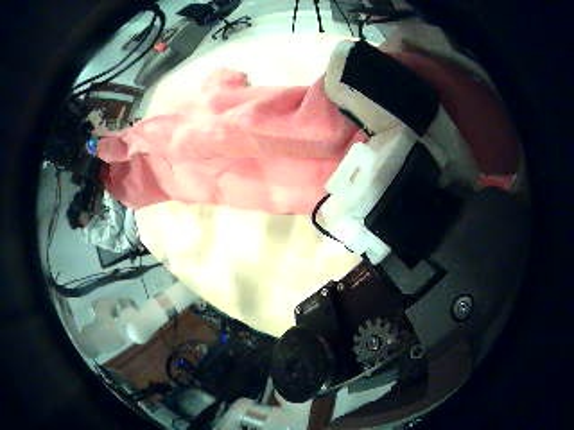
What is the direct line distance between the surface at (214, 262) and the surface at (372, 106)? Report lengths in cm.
Estimated: 44.6 cm.

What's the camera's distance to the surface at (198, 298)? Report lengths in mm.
389 mm from the camera.

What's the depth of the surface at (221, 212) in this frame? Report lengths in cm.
Close to 26.1 cm.

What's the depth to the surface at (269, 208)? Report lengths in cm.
Close to 22.8 cm.

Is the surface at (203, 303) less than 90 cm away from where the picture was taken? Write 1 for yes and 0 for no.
1

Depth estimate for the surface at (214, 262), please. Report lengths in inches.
The camera is 11.5 in from the surface at (214, 262).

